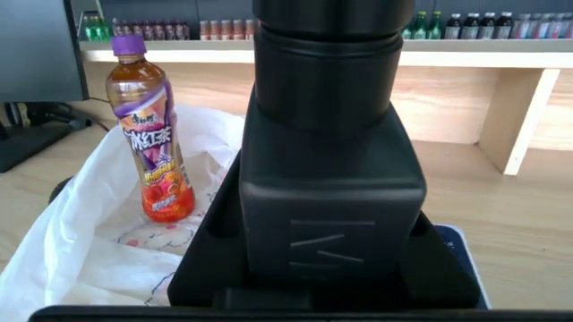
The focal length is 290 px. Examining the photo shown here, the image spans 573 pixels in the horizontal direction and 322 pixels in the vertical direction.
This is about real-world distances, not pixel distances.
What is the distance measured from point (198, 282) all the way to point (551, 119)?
63.6 cm

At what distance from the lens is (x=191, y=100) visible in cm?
64.1

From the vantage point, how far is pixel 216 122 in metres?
0.466

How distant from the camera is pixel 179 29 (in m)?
1.859

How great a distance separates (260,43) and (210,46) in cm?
48.6

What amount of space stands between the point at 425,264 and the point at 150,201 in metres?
0.355

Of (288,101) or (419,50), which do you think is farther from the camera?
(419,50)

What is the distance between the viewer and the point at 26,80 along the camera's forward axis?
1.714ft

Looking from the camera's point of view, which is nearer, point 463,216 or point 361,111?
point 361,111

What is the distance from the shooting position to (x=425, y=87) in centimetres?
51.9

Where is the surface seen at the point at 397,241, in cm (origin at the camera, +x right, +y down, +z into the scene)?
(2.5, 1.7, 6.5)

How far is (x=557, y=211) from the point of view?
15.14 inches

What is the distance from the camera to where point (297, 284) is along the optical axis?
0.246ft

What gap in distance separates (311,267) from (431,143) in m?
0.560

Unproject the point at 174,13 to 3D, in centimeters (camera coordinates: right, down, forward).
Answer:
(-75.9, -103.0, 202.3)

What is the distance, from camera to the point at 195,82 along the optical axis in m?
0.619

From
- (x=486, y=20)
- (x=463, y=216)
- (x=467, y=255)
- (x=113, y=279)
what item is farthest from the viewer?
(x=486, y=20)

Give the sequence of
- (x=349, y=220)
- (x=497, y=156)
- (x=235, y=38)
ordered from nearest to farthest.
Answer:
(x=349, y=220), (x=497, y=156), (x=235, y=38)

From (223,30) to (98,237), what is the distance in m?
1.747

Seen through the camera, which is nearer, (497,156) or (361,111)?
(361,111)

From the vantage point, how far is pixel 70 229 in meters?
0.301

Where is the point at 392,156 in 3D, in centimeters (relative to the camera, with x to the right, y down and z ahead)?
(2.3, -0.2, 6.2)

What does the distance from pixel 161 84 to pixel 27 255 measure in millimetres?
211
